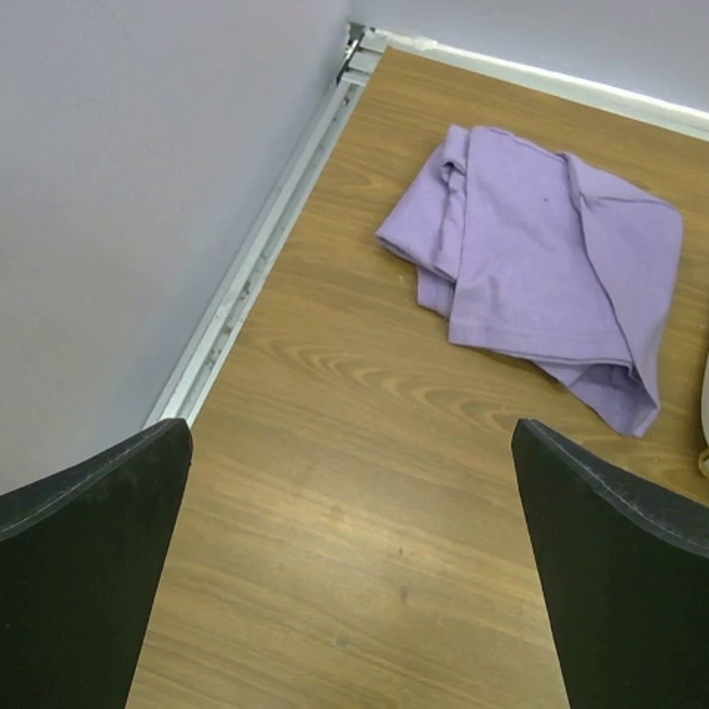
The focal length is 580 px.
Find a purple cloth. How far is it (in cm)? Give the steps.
Pixel: (545, 257)
Opposite edges: (408, 191), (662, 327)
Size in pixels = sqrt((662 - 408)^2 + (327 - 191)^2) = 288 px
True size ≈ 20.9 cm
Depth = focal length * true size / size in pixels = 580 * 20.9 / 288 = 42.1 cm
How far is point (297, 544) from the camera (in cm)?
36.9
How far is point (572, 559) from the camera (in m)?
0.109
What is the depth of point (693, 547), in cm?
7.1
